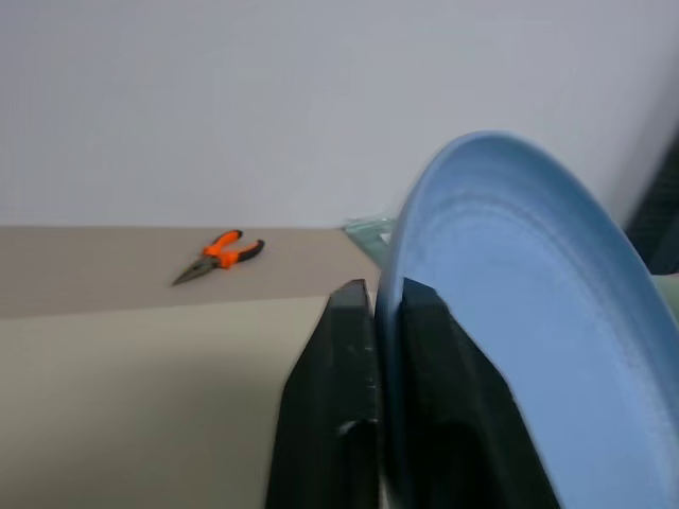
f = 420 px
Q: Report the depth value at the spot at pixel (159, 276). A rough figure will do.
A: about 48 centimeters
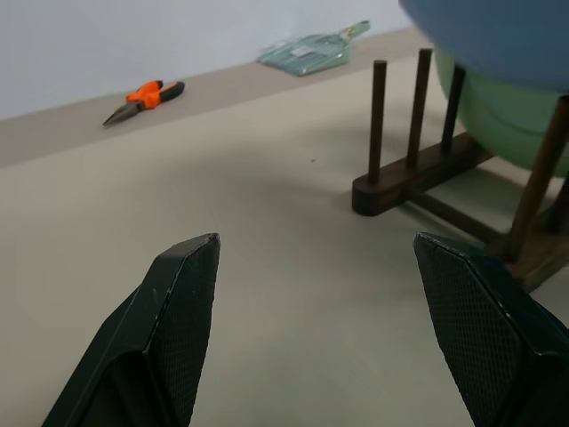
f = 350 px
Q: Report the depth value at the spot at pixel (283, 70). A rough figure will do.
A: about 59 centimeters
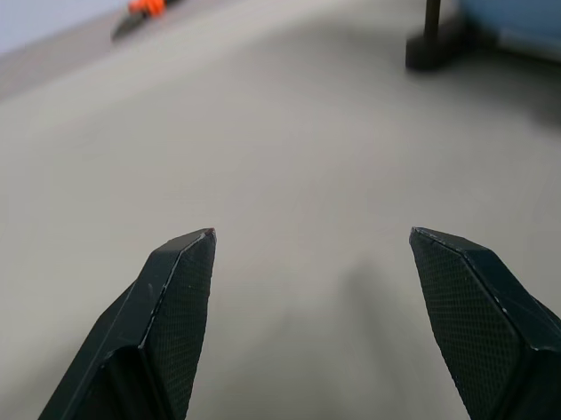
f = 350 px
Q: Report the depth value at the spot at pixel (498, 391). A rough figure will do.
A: about 6 centimeters
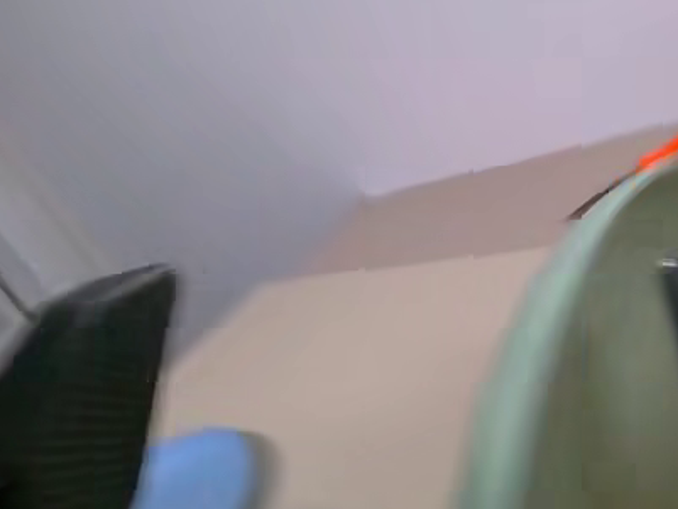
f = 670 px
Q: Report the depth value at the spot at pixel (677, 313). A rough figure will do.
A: about 9 centimeters
